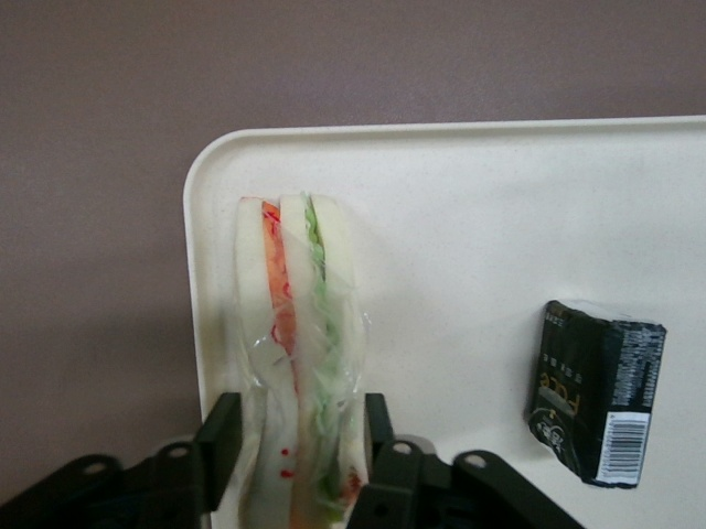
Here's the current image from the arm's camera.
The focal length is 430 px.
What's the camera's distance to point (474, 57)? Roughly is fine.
21 cm
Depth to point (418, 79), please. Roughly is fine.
21 cm
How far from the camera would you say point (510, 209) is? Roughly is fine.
22 cm
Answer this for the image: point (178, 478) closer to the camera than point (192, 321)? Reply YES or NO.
YES
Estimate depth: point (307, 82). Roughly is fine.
21 cm
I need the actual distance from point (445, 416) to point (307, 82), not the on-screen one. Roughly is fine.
19 cm
